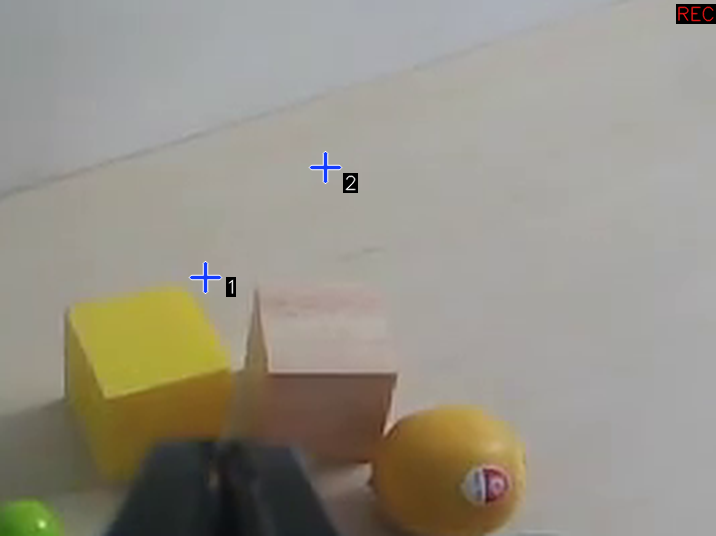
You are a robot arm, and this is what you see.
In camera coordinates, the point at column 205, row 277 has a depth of 71.4 centimeters.
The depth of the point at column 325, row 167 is 80.2 centimeters.
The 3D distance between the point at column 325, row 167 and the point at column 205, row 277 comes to 12.7 centimeters.
